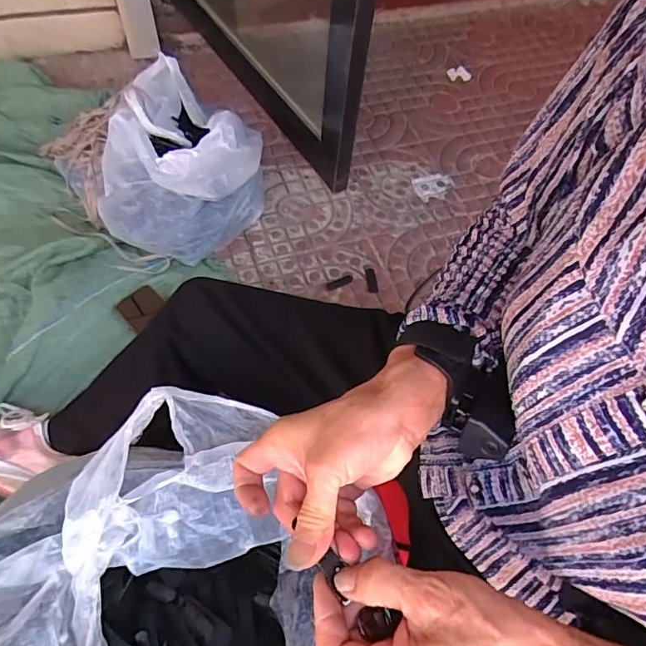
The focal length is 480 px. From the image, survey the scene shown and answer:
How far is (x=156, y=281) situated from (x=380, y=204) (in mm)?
536

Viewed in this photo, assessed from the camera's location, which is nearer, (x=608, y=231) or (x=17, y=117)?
(x=608, y=231)

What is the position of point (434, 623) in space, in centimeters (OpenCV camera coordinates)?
(5.6, 15.1, 24.1)

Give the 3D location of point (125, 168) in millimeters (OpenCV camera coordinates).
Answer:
(-366, -286, 902)

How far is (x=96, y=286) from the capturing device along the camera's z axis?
91.4cm

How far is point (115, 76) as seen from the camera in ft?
4.245

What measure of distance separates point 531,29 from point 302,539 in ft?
6.547

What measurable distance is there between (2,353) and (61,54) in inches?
35.24

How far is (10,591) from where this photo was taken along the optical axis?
0.360 meters

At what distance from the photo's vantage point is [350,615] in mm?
265

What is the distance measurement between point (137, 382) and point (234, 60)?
36.06 inches

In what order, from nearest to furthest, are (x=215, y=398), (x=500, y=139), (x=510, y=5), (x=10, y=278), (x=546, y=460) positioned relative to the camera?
1. (x=546, y=460)
2. (x=215, y=398)
3. (x=10, y=278)
4. (x=500, y=139)
5. (x=510, y=5)

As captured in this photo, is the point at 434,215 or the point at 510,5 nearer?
the point at 434,215

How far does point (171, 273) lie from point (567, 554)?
0.854 metres

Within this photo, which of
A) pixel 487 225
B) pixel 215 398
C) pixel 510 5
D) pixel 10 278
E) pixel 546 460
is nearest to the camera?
pixel 546 460

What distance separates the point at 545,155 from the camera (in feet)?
0.995

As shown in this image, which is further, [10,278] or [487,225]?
[10,278]

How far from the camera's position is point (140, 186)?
0.883 m

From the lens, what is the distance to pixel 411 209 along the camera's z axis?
1.133 meters

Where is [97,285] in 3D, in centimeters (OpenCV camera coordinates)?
(-42.3, -7.0, 91.5)

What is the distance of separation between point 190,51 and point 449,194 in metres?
0.866

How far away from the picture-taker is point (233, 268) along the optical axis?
0.984 meters

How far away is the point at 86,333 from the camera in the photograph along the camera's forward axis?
85.6cm
